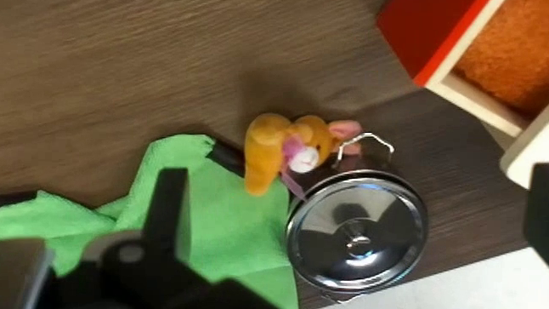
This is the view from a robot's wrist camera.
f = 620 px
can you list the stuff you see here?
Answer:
there's an orange stuffed toy, a pot with a lid, a green cloth, a red box with something orange inside, and bits of a black gripper.
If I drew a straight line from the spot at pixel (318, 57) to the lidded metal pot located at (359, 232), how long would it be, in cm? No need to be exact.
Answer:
12
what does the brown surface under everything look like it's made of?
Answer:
it looks like wood, or something with a wood-grain finish.
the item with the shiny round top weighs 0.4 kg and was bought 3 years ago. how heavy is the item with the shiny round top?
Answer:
it weighs 0.4 kg.
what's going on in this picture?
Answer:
it's a view from above of an orange plush toy lying next to a shiny lidded pot and a green cloth, with part of a red box in the corner and dark gripper parts at the edges.
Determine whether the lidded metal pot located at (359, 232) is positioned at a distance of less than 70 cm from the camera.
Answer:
yes
